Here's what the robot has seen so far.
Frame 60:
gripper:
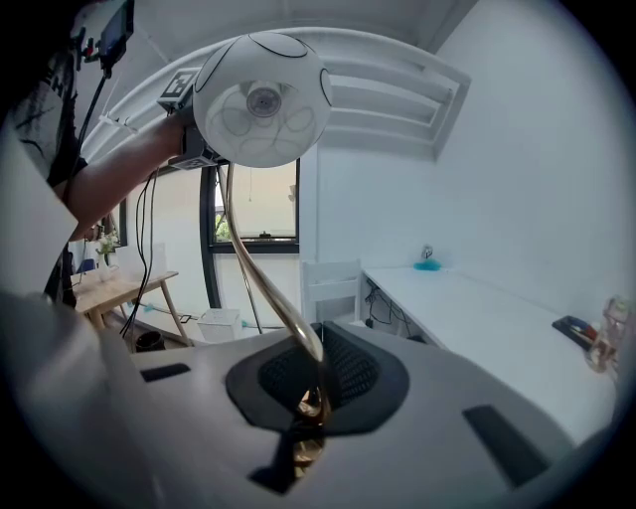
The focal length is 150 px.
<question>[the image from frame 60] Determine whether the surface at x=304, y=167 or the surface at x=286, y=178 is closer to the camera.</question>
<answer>The surface at x=304, y=167</answer>
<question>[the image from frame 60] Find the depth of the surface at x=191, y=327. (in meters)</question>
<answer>Roughly 1.206 m</answer>
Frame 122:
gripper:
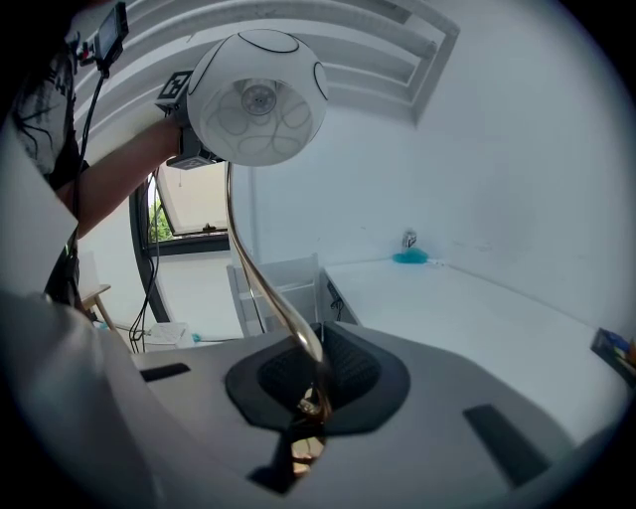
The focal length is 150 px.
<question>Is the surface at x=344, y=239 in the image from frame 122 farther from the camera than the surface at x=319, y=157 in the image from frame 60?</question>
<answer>No</answer>
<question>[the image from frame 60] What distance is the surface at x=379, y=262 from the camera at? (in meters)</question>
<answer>Roughly 1.009 m</answer>
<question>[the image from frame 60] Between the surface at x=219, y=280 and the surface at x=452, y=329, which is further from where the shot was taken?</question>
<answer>The surface at x=219, y=280</answer>
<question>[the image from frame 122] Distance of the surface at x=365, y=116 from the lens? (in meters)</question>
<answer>Roughly 0.615 m</answer>
